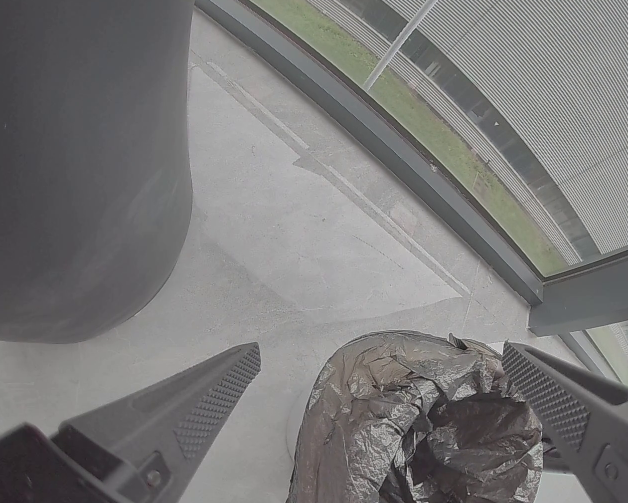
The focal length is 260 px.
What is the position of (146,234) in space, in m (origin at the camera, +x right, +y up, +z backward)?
(-0.131, 0.010, -0.193)

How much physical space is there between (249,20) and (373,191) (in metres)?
0.470

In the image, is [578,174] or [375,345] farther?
[578,174]

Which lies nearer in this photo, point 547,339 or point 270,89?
point 270,89

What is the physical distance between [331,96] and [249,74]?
0.563 ft

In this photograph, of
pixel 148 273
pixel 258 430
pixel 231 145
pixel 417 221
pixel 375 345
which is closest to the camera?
pixel 375 345

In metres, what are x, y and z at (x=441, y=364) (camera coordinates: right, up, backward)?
(0.088, -0.084, -0.167)

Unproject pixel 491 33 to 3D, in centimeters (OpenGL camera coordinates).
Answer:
(28.5, 37.5, -28.2)

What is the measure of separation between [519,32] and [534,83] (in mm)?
99

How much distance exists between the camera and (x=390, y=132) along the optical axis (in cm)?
48.9

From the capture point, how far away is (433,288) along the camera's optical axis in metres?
0.466

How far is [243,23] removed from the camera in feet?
1.444

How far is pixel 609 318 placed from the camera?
0.354 meters

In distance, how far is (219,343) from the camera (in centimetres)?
33.3

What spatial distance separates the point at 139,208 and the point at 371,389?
0.195m

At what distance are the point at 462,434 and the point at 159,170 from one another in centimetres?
37.0

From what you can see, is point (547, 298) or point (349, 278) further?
point (547, 298)

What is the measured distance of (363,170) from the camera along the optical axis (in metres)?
0.482

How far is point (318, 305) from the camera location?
1.274ft

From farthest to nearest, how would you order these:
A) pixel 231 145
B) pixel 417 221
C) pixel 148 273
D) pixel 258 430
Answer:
pixel 417 221 → pixel 231 145 → pixel 258 430 → pixel 148 273

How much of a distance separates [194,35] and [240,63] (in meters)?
0.132

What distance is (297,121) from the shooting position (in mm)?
460

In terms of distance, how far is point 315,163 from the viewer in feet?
1.470
